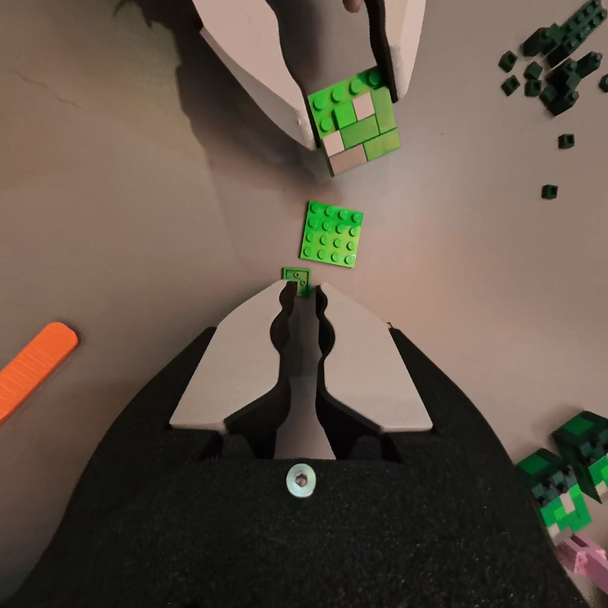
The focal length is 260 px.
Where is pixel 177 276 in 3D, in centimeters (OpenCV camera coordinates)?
(-6.8, -1.5, 13.7)

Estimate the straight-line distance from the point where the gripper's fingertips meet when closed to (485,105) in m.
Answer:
0.160

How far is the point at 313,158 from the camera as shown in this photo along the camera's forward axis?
144mm

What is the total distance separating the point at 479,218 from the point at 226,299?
0.540 ft

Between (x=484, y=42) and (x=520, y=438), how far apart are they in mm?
258

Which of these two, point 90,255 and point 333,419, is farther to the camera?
point 90,255

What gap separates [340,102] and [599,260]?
21.3cm

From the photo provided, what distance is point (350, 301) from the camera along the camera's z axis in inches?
4.30

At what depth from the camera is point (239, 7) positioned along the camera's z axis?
84 millimetres

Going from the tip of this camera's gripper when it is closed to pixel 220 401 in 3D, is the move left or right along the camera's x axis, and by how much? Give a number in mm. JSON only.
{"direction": "left", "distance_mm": 22}

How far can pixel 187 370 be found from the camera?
77mm

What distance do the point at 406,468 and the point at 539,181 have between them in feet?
0.692

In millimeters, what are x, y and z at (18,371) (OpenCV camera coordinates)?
(-137, 32, 122)

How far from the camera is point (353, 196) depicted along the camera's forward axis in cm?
14.9

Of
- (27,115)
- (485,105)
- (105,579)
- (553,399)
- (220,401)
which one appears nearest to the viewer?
(105,579)

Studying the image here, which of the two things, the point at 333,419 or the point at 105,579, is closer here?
the point at 105,579

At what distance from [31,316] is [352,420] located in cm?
16.2

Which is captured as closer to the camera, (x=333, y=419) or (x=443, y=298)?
(x=333, y=419)

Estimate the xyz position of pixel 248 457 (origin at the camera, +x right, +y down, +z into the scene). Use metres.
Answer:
(-0.012, 0.034, 0.056)

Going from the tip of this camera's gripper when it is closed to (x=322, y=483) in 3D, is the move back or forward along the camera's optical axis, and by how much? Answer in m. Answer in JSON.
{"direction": "back", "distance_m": 0.094}

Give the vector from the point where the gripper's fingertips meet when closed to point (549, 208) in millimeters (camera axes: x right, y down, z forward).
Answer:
(164, -54, 27)

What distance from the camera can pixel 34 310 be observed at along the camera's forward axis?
0.416ft

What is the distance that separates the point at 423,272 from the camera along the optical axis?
0.524 ft

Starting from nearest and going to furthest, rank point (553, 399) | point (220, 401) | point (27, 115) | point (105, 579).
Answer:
point (105, 579)
point (220, 401)
point (27, 115)
point (553, 399)

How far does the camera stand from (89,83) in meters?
0.124

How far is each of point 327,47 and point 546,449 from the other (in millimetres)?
297

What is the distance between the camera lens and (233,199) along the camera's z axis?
139 mm
